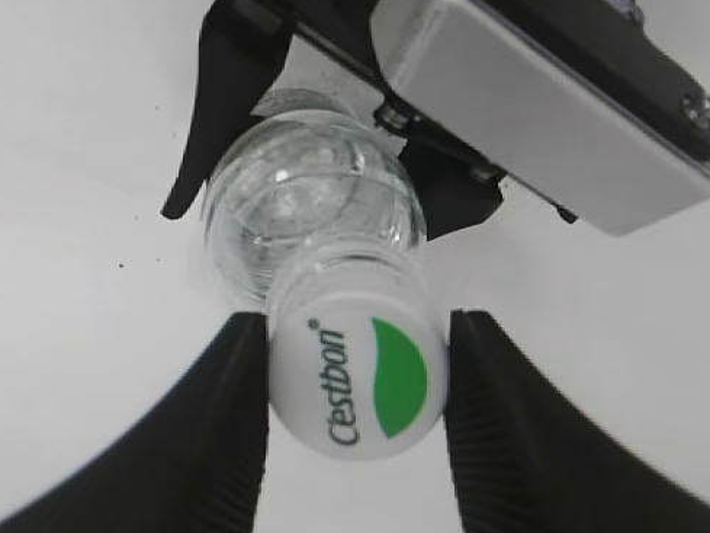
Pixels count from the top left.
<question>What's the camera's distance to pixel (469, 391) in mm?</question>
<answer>103 millimeters from the camera.</answer>
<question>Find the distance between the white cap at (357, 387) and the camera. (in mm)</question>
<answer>Estimated at 117 millimeters.</answer>
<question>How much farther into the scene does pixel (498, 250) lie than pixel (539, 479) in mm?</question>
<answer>Pixel (498, 250) sits 236 millimeters further back.</answer>
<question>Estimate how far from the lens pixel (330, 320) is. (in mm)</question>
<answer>That's 116 millimeters.</answer>
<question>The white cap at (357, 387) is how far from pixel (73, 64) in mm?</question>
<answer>Estimated: 198 millimeters.</answer>
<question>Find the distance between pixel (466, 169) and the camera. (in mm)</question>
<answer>About 214 millimeters from the camera.</answer>
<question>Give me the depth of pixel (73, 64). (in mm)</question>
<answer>Depth: 258 millimeters.</answer>
